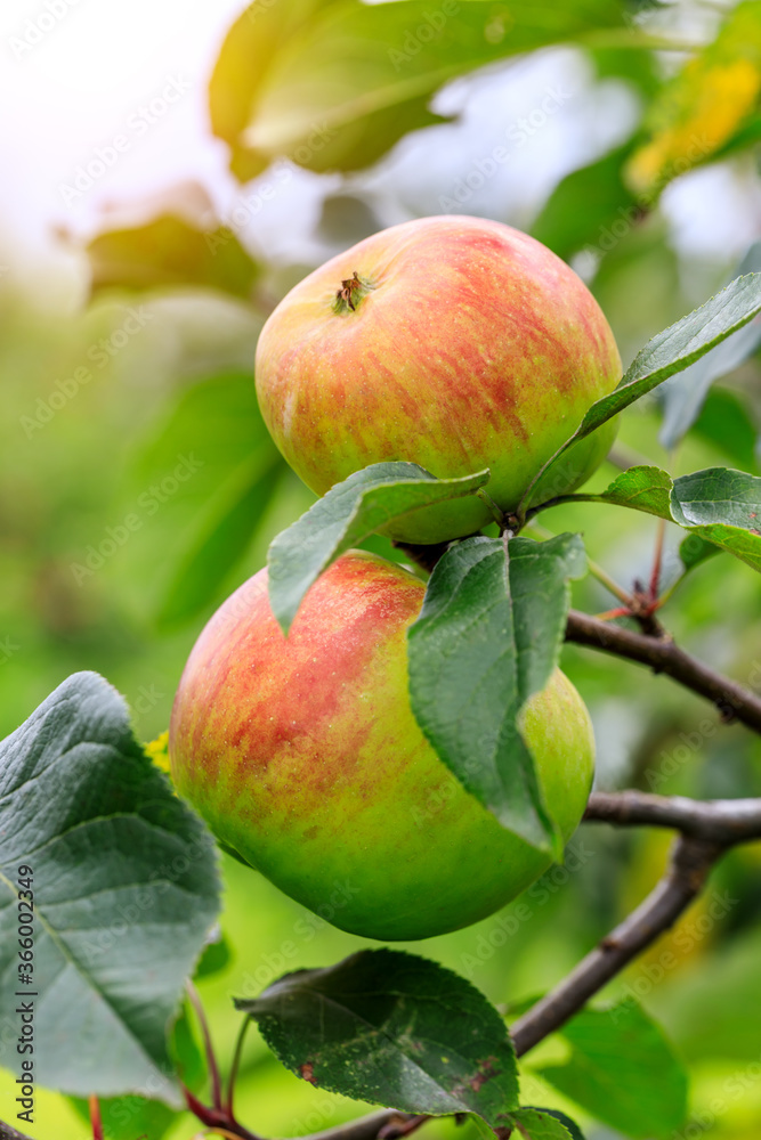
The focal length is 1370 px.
Say the depth of the apple seen at (354,759). Give it in m. Leave out the unit. 0.263
I wonder if the upper apple seen at (440,367) is further away from the camera than the green leaf seen at (492,667). True or false? true
If I'm looking through this camera, how far away is point (506,292) in m? Leave out the unit. 0.276
How far is the apple seen at (354,759) located from the upper apple seen at (440,367) in m? Leave out the unit. 0.078
Give the 3D distance separating the green leaf seen at (492,667) and point (317,778). Give it in m. Leave out the unit. 0.050
